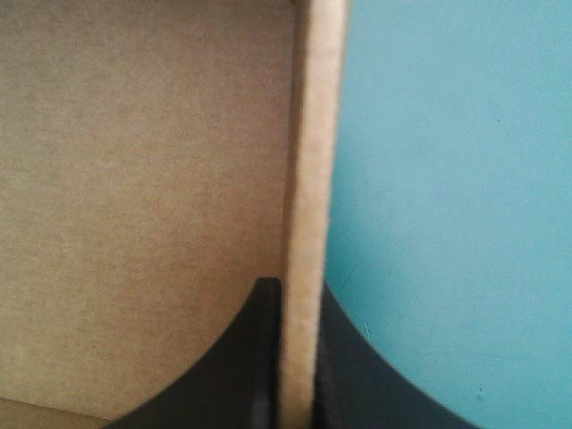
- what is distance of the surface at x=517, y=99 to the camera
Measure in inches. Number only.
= 11.4
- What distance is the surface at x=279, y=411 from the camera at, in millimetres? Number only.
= 82
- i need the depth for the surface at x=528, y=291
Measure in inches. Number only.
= 10.9
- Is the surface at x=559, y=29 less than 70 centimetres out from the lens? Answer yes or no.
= Yes
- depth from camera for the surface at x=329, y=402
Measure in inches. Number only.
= 2.7
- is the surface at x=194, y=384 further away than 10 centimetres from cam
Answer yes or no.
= No
